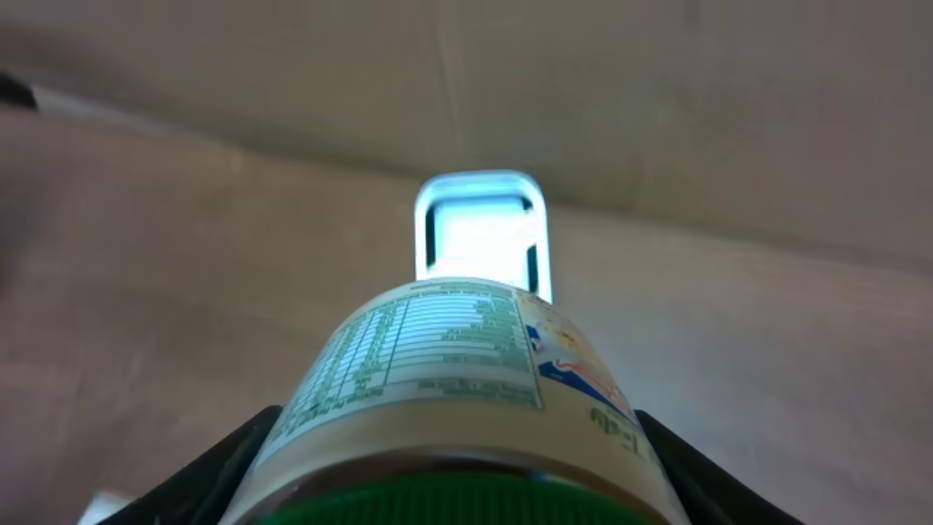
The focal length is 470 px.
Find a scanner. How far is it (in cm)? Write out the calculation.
Location: (481, 226)
Endpoints: (414, 236), (547, 236)
Apparent span = 547 - 414 = 133 px
Physical span ≈ 8.8 cm
Depth = focal length · physical span / apparent span = 470 · 8.8 / 133 = 31.1 cm
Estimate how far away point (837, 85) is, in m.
0.250
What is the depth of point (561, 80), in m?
0.302
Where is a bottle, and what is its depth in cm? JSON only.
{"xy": [454, 381], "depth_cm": 6.9}
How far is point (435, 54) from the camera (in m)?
0.316
